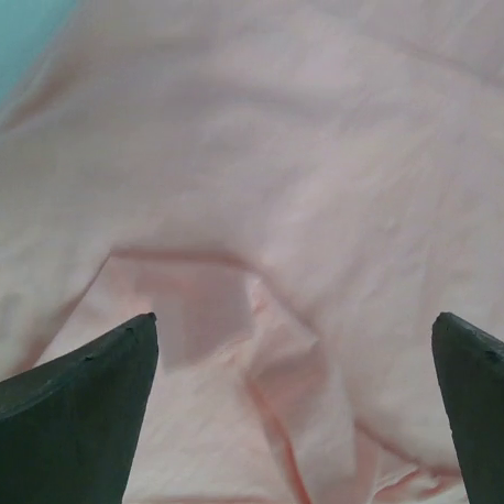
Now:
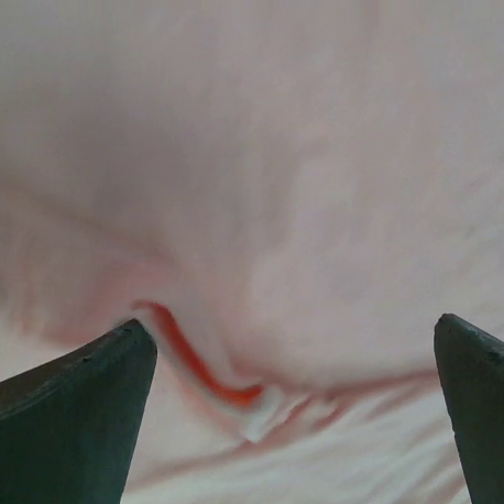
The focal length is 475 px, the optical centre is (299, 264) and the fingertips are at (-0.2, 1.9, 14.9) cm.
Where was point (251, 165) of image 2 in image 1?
[414, 281]
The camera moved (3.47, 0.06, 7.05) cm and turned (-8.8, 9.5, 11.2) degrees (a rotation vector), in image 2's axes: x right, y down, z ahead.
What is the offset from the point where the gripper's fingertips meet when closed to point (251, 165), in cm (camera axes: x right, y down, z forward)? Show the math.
Match in image 1: (414, 281)
Lens distortion: small
Without the rotation = (414, 281) rotated by (8.8, -9.5, -11.2) degrees = (328, 194)
Shift in x = 328 − 251 = 77 px
Pixels from centre = 328 − 299 = 29 px
Depth = (focal length × move right − pixels from centre × move ahead) / shift = (475 × 3.47 − 29 × 7.05) / 77 = (1648.25 − 204.45) / 77 = 1443.8 / 77 = 18.8 cm
Right of the camera = (x − centre x) × depth / focal length = (251 − 299) × 18.8 / 475 = -1.9 cm
Down from the camera = (y − centre y) × depth / focal length = (165 − 264) × 18.8 / 475 = -3.9 cm
Offset = (right, down, depth) − fingertips = (-1.9, -3.9, 18.8) − (-0.2, 1.9, 14.9) = (-1.7, -5.8, 3.9) cm
Would closing now pinch that exact spot? no
